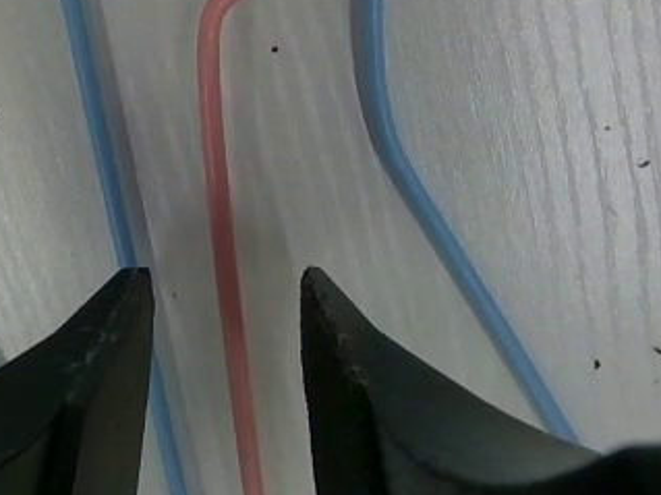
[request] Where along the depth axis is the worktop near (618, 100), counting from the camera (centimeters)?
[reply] 15.6 cm
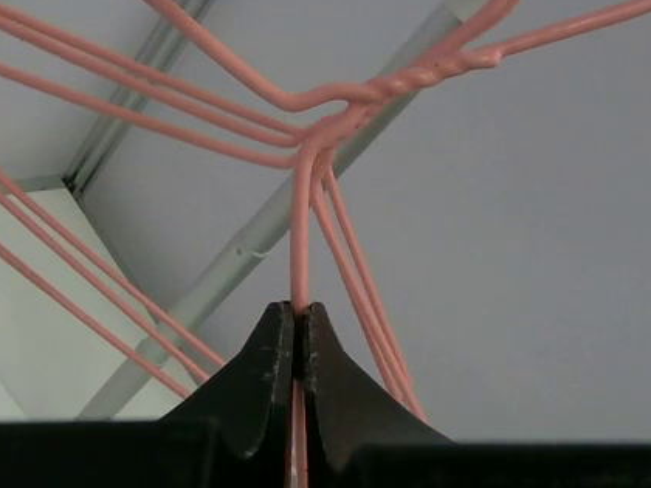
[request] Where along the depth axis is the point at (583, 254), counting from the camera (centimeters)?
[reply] 57.1 cm
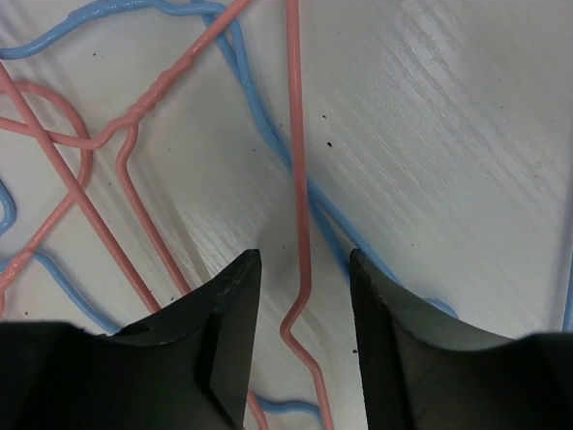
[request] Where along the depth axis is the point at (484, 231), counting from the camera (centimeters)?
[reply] 14.2 cm
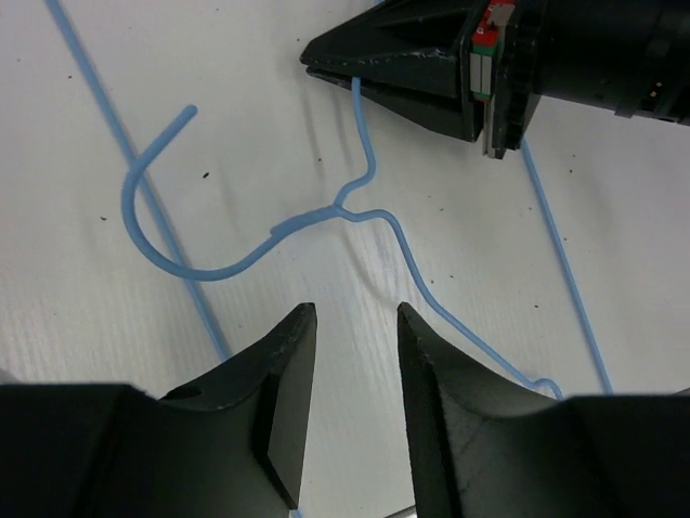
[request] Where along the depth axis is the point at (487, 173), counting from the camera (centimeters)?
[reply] 24.4 cm
